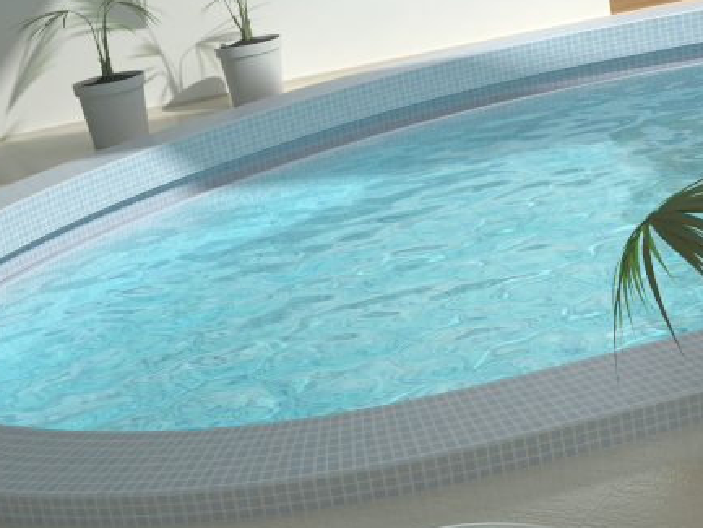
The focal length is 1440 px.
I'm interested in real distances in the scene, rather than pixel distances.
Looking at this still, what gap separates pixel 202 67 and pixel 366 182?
223cm

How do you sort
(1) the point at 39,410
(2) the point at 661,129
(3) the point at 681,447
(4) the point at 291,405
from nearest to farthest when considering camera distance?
1. (3) the point at 681,447
2. (4) the point at 291,405
3. (1) the point at 39,410
4. (2) the point at 661,129

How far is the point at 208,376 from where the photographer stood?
497cm

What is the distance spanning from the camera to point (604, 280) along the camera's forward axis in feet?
17.0

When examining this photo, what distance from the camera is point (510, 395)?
344 centimetres

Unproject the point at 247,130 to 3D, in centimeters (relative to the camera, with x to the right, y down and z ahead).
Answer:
(-57, -73, 786)

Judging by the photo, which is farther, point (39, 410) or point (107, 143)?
point (107, 143)

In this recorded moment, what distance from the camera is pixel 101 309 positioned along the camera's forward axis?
5974 millimetres

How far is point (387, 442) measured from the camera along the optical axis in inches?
130

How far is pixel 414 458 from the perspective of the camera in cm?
320

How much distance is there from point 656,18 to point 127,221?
3528 millimetres

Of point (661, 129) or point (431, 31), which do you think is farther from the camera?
point (431, 31)

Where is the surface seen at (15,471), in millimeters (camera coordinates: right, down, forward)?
(-819, 506, 3537)

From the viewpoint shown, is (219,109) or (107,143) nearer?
(107,143)

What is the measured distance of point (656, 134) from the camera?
285 inches

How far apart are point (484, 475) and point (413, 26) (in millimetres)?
6394

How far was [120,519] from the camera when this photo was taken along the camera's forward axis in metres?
3.32

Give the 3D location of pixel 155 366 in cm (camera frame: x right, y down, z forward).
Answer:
(-70, 36, 516)

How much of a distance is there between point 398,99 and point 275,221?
184cm

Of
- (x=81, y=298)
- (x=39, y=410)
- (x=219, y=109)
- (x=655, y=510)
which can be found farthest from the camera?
(x=219, y=109)

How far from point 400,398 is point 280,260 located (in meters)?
1.86

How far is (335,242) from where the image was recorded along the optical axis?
20.8 ft

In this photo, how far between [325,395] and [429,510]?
4.92 ft
